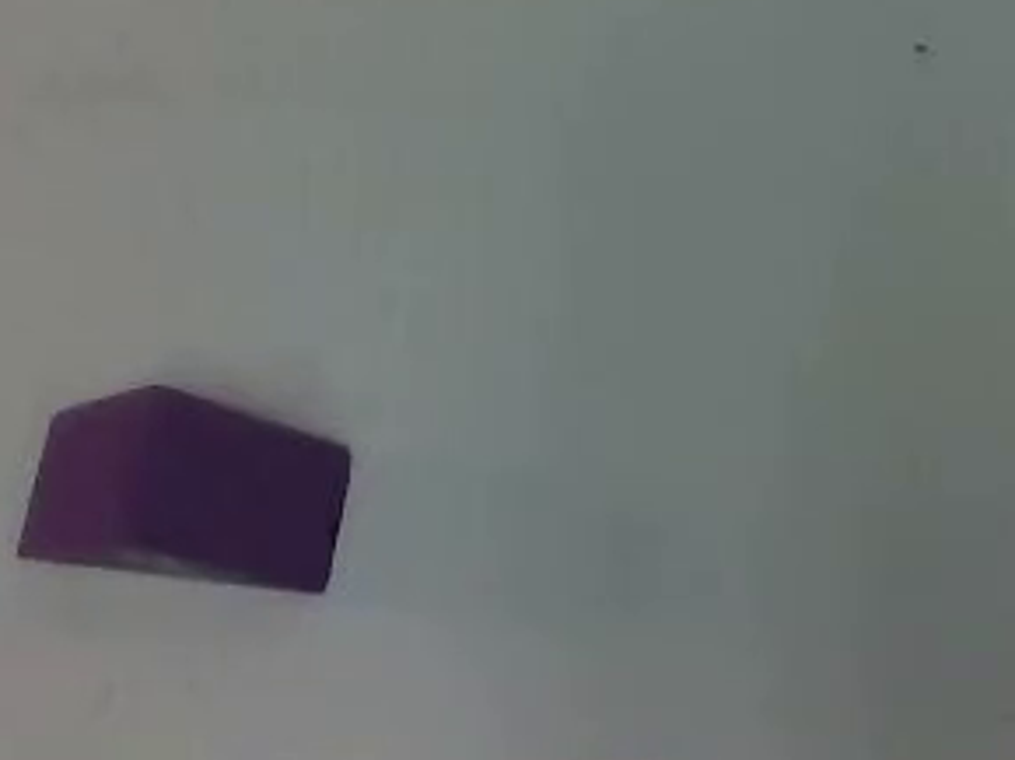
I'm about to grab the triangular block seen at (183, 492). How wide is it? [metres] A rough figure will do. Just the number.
0.03
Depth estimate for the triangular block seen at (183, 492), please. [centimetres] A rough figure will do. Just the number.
38
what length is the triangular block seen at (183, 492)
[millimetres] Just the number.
57
